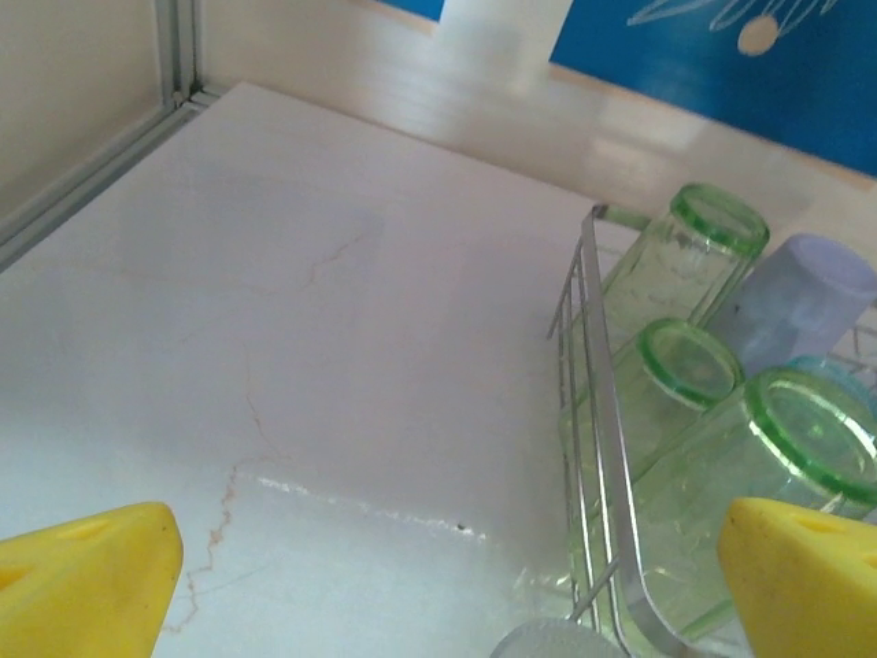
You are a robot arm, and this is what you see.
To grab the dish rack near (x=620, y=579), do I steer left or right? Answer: Right.
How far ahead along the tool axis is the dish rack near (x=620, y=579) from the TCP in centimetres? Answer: About 8cm.
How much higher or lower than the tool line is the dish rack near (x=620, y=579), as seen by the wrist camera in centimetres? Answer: Jog 11cm down.
